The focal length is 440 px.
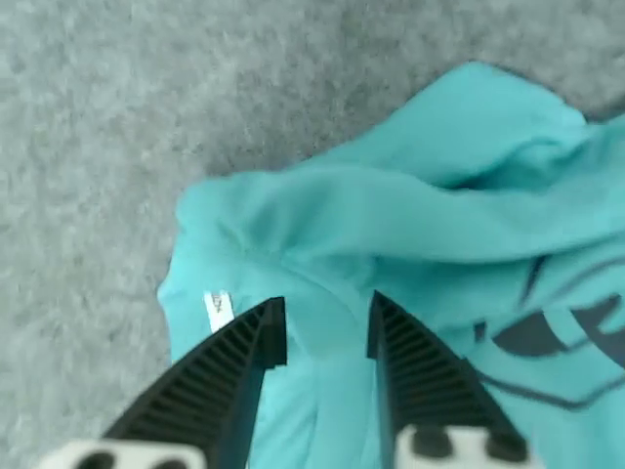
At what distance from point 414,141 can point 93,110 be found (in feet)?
0.43

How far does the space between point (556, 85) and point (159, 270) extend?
0.566 ft

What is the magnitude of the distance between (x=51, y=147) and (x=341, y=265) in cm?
13.4

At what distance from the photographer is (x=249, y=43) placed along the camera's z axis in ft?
0.58

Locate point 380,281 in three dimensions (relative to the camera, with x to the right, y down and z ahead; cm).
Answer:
(2.5, 1.7, 16.0)

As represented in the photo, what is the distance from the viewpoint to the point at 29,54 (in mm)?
188

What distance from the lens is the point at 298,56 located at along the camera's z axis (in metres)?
0.18

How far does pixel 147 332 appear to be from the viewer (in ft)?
0.61

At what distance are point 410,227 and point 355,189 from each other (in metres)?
0.02

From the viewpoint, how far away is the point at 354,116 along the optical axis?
0.17 metres

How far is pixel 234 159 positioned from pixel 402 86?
0.239 ft

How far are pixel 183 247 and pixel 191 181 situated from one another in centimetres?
3.5

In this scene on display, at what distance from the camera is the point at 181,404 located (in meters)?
0.09

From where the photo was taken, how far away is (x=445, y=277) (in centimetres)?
16.3

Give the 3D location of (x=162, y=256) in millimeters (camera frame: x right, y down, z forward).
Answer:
(-62, 9, 184)

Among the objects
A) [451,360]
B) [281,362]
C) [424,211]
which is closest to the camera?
[451,360]

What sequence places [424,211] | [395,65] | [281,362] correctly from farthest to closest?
[395,65] → [424,211] → [281,362]

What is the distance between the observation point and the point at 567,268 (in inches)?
6.36

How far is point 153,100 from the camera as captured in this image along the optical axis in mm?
183

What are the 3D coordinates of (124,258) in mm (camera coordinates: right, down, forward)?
(-79, 10, 186)

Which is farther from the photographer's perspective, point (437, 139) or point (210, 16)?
point (210, 16)

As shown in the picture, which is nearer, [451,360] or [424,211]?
[451,360]

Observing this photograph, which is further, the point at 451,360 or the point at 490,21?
the point at 490,21
